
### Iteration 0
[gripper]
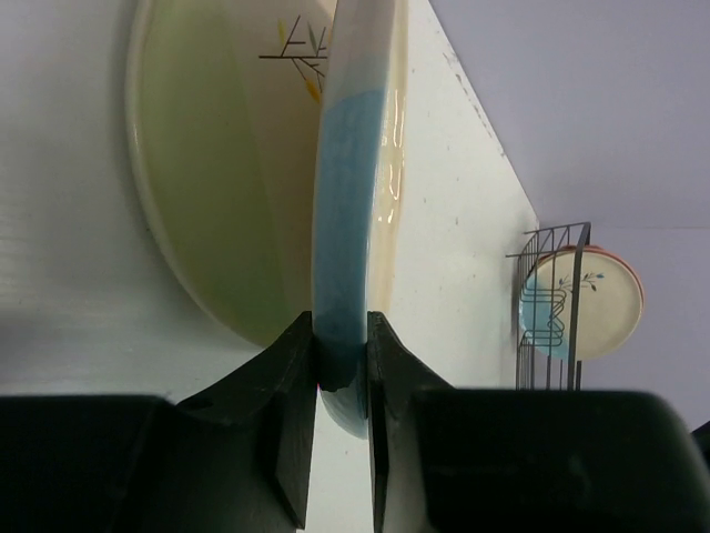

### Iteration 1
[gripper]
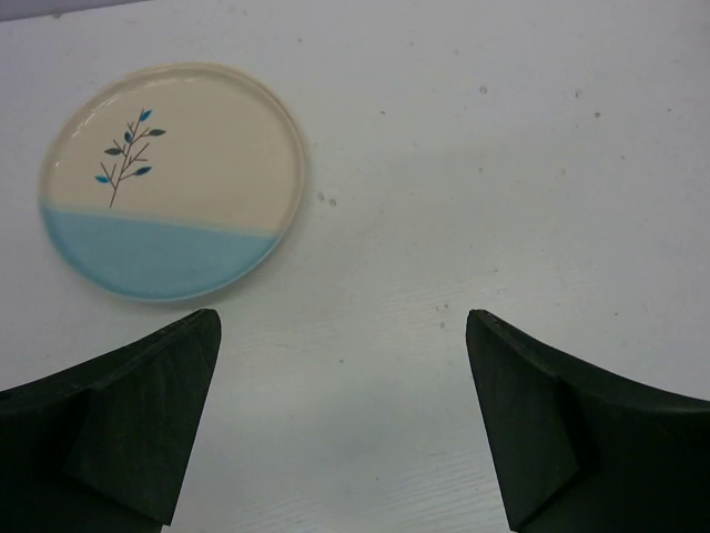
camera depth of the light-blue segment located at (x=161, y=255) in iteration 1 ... 34.0 centimeters
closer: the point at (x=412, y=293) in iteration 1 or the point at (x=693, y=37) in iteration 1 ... the point at (x=412, y=293) in iteration 1
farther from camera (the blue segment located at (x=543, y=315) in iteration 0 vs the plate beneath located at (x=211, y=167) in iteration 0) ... the blue segment
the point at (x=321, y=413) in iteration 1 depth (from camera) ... 32.6 centimeters
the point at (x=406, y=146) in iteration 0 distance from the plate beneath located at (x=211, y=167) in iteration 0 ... 21.0 centimeters
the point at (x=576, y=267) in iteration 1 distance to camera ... 36.0 centimeters
